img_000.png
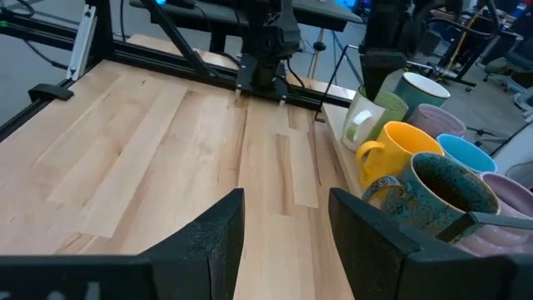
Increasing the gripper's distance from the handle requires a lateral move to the left.
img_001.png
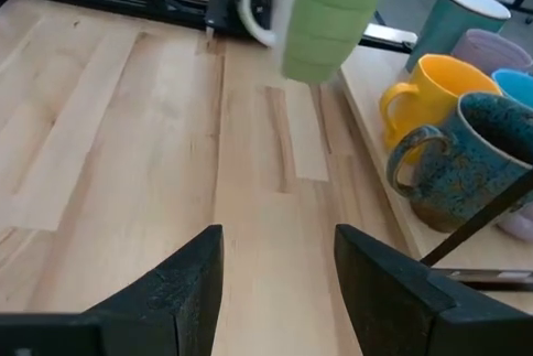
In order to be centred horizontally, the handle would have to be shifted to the left.
